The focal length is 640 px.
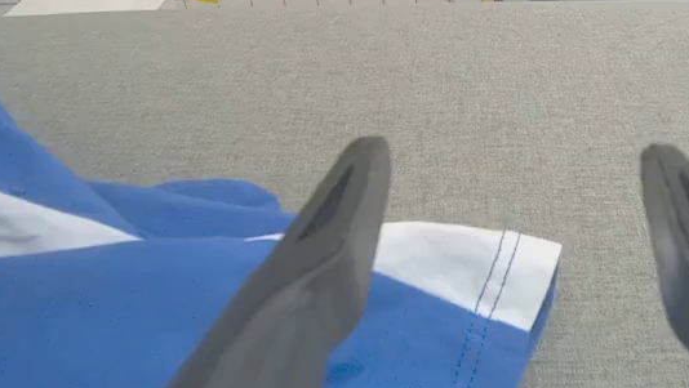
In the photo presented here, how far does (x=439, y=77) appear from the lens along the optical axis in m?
0.325

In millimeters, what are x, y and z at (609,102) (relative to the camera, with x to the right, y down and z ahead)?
(128, -43, 291)

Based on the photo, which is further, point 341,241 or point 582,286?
point 582,286

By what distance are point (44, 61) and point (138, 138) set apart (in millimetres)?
118

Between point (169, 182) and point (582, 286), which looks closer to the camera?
point (582, 286)

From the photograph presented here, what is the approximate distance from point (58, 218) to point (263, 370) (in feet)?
0.625

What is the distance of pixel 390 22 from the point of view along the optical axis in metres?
0.388

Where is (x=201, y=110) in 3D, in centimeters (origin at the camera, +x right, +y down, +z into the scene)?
(-6.7, -4.2, 33.0)

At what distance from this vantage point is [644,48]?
12.90 inches

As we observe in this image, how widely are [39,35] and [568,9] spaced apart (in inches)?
12.87

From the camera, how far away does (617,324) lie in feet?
0.672

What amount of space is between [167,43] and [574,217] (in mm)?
266

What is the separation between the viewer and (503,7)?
0.390m

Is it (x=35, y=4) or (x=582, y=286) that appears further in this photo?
(x=35, y=4)

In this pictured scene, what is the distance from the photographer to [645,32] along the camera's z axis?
34.4 cm

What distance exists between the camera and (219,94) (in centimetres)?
34.0

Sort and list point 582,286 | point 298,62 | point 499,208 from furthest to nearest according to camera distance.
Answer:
point 298,62
point 499,208
point 582,286

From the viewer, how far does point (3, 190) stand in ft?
0.847

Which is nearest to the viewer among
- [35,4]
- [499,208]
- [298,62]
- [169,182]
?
[499,208]

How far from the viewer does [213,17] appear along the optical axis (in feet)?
1.387

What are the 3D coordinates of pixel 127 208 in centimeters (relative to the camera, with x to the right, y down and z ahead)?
(-7.7, 0.4, 25.7)

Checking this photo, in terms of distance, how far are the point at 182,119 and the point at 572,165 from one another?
186 mm

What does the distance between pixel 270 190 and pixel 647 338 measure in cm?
15.6
